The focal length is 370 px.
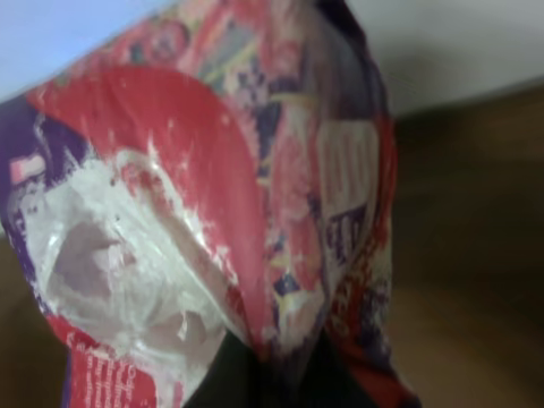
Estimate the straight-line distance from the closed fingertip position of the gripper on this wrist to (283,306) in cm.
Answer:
2.9

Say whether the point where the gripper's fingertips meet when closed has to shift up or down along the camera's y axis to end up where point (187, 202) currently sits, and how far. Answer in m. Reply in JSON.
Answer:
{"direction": "up", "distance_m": 0.035}

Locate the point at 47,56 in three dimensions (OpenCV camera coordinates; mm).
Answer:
(-132, -87, 211)

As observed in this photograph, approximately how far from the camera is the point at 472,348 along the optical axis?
205mm

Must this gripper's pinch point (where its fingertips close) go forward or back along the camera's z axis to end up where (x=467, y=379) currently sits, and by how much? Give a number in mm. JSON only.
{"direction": "forward", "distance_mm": 105}

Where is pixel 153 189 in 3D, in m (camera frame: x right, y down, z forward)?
(-0.026, -0.003, 0.079)

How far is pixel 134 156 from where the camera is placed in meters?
0.079

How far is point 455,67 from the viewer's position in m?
0.235

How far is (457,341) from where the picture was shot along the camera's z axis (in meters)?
0.209

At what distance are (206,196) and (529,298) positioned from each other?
210mm

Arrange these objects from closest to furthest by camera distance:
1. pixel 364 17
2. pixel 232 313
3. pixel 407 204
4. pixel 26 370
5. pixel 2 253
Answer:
pixel 232 313, pixel 364 17, pixel 407 204, pixel 26 370, pixel 2 253

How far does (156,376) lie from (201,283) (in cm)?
3.5

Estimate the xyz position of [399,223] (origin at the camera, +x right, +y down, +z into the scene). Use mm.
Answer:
(86, 13, 250)

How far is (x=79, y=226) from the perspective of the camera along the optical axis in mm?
89

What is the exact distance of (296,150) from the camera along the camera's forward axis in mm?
70

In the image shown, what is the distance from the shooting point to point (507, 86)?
9.94 inches

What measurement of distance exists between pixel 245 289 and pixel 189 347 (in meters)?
0.029

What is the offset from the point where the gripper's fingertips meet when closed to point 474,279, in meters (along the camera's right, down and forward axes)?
(0.121, 0.010, 0.124)

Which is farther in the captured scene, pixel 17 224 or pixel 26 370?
pixel 26 370

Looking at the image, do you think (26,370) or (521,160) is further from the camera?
(26,370)

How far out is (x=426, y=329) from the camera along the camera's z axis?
21.8 cm

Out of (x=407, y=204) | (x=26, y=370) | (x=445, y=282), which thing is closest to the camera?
(x=445, y=282)

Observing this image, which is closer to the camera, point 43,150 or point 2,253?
point 43,150

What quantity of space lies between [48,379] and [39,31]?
28.1 centimetres

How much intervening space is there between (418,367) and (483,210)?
10.5 cm

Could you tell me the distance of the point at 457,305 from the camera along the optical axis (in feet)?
0.711

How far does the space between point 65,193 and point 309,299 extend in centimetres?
6.3
